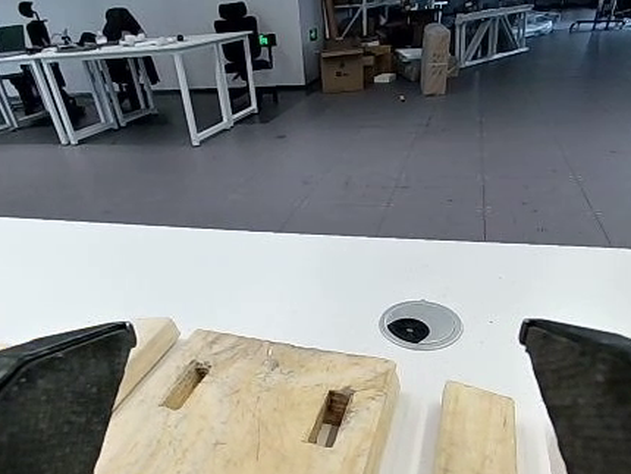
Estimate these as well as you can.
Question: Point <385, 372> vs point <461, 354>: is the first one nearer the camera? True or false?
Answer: True.

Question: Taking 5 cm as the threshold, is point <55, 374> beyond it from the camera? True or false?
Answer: True.

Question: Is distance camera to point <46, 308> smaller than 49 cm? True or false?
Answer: True.

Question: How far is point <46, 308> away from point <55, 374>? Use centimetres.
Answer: 37.0 cm.

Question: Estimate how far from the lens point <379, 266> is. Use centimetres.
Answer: 39.5 cm.

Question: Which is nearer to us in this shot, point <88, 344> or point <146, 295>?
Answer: Point <88, 344>.

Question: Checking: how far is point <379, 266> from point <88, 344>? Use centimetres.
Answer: 32.9 cm.

